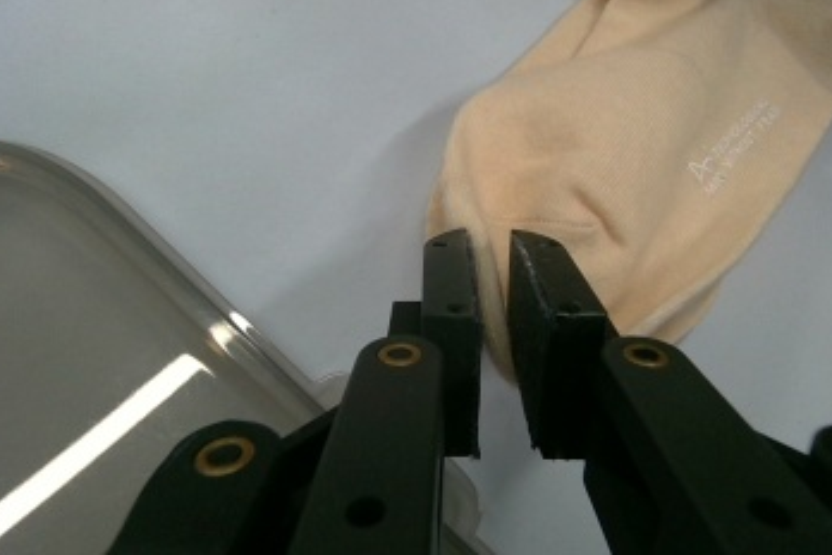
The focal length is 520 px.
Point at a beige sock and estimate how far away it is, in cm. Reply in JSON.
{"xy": [632, 147], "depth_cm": 11.5}
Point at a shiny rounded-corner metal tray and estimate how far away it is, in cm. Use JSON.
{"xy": [96, 357], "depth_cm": 10.3}
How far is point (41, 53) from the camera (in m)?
0.12
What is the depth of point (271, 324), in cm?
11.4
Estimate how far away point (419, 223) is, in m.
0.13
